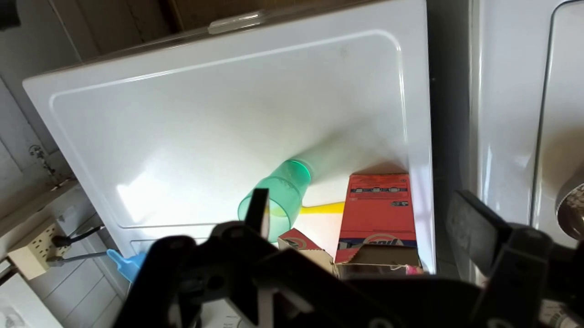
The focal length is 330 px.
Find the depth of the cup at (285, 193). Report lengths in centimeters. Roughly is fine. 51 centimeters.
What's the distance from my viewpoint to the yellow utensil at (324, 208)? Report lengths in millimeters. 642 millimeters.
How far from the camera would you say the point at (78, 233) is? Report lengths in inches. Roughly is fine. 34 inches.
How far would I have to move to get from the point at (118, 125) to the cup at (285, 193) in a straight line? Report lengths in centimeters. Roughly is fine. 37 centimeters.
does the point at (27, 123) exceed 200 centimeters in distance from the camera No.
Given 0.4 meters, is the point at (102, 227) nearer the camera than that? No.
